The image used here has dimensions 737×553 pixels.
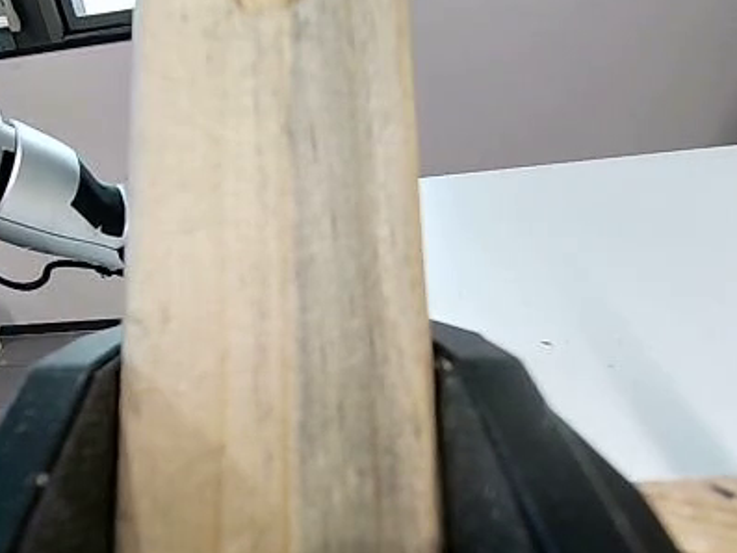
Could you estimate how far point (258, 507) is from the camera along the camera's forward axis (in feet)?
0.216

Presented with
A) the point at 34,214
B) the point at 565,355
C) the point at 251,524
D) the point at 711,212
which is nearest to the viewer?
the point at 251,524

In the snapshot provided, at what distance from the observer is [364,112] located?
0.080 metres

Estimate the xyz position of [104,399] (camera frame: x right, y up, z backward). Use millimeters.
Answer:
(-33, -16, -67)

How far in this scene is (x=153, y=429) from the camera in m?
0.069

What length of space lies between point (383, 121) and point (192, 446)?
50 millimetres

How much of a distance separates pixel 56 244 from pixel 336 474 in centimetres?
38.5

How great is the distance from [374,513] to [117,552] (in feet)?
0.105

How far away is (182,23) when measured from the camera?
0.084 m

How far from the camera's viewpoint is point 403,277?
0.075 metres

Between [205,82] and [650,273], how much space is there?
1.918 ft

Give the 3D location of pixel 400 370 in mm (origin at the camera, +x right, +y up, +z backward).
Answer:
(4, -12, -71)

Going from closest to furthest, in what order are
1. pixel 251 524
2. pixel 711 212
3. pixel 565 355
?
pixel 251 524
pixel 565 355
pixel 711 212

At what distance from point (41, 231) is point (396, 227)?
37.2cm

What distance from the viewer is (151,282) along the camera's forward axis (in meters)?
0.074

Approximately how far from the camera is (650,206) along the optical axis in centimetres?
71.4

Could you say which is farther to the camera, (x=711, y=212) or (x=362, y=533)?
(x=711, y=212)

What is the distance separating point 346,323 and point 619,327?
49.4 centimetres

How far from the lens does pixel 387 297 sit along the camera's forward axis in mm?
73

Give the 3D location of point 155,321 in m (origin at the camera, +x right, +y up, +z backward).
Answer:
(-0.029, -0.006, -0.073)

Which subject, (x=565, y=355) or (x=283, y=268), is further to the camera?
(x=565, y=355)

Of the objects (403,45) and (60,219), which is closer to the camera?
(403,45)

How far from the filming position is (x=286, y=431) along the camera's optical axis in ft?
0.224
